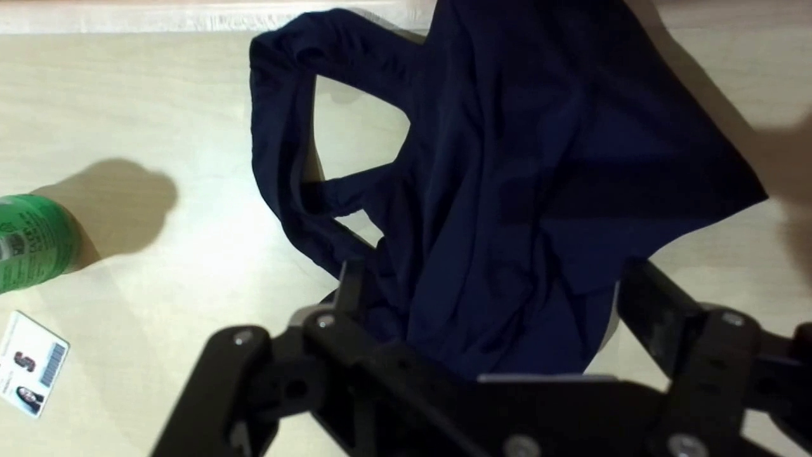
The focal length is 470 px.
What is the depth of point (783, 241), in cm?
27.8
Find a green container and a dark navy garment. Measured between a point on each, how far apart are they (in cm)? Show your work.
Green container: pixel (34, 244), depth ≈ 31.7 cm
Dark navy garment: pixel (502, 146), depth ≈ 23.3 cm
Gap across the image ≈ 30.6 cm
Depth gap = 31.7 − 23.3 = 8.4 cm
Distance = √(gap across the image² + depth gap²) = √(30.6² + 8.4²) = 31.7 cm
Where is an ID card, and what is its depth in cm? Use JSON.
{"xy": [34, 365], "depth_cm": 38.7}
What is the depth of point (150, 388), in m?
0.373
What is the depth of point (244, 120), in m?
0.319
